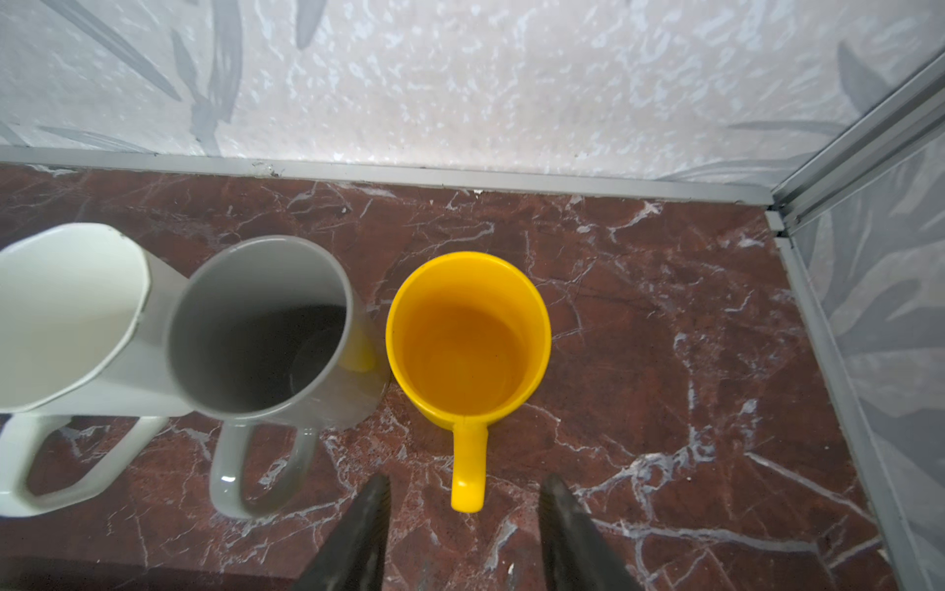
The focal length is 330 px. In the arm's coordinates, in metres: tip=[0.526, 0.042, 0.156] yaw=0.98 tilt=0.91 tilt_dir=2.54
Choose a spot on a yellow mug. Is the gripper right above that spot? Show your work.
Yellow mug: at (460, 292)
Spot straight below the gripper: (455, 479)
Gap right in the picture ≈ 0.004 m
Gap up in the picture ≈ 0.095 m
Picture right, in the arm's axes = (cos(yaw), sin(yaw)) = (cos(0.98), sin(0.98)) = (0.557, 0.830)
Picture up, in the arm's axes = (-sin(yaw), cos(yaw)) = (-0.830, 0.557)
Move = gap right * picture right + gap up * picture up = 0.004 * (0.557, 0.830) + 0.095 * (-0.830, 0.557) = (-0.077, 0.056) m
New position = tip + move = (0.526, 0.042) + (-0.077, 0.056) = (0.449, 0.098) m
Distance to move = sqrt((-0.077)^2 + 0.056^2) = 0.095 m
Lined up (within 0.02 m)? 0.095 >= 0.02, so no
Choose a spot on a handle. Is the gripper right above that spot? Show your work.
Handle: at (113, 464)
Spot straight below the gripper: (455, 479)
Gap right in the picture ≈ -0.179 m
Gap up in the picture ≈ 0.007 m
Picture right, in the arm's axes = (cos(yaw), sin(yaw)) = (cos(0.98), sin(0.98)) = (0.557, 0.830)
Picture up, in the arm's axes = (-sin(yaw), cos(yaw)) = (-0.830, 0.557)
Move = gap right * picture right + gap up * picture up = -0.179 * (0.557, 0.830) + 0.007 * (-0.830, 0.557) = (-0.106, -0.145) m
New position = tip + move = (0.526, 0.042) + (-0.106, -0.145) = (0.420, -0.103) m
Distance to move = sqrt((-0.106)^2 + (-0.145)^2) = 0.180 m
Lined up (within 0.02 m)? 0.180 >= 0.02, so no
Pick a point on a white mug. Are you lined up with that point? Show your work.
White mug: at (90, 294)
Spot straight below the gripper: (455, 479)
Gap right in the picture ≈ -0.197 m
Gap up in the picture ≈ 0.086 m
Picture right, in the arm's axes = (cos(yaw), sin(yaw)) = (cos(0.98), sin(0.98)) = (0.557, 0.830)
Picture up, in the arm's axes = (-sin(yaw), cos(yaw)) = (-0.830, 0.557)
Move = gap right * picture right + gap up * picture up = -0.197 * (0.557, 0.830) + 0.086 * (-0.830, 0.557) = (-0.181, -0.116) m
New position = tip + move = (0.526, 0.042) + (-0.181, -0.116) = (0.345, -0.074) m
Distance to move = sqrt((-0.181)^2 + (-0.116)^2) = 0.215 m
Lined up (within 0.02 m)? 0.215 >= 0.02, so no
